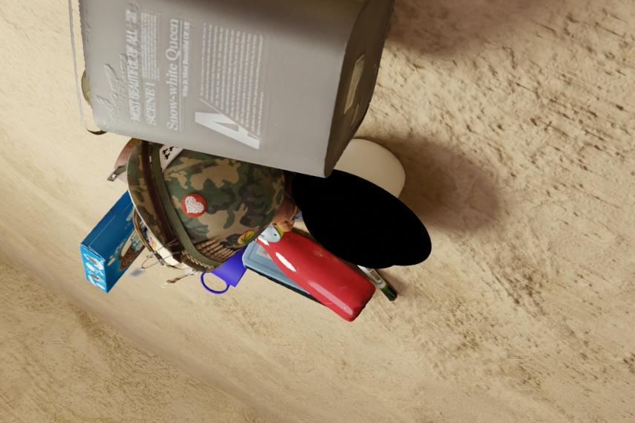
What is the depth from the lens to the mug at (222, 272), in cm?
127.5
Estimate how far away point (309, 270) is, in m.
1.064
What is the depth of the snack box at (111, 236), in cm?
126.7
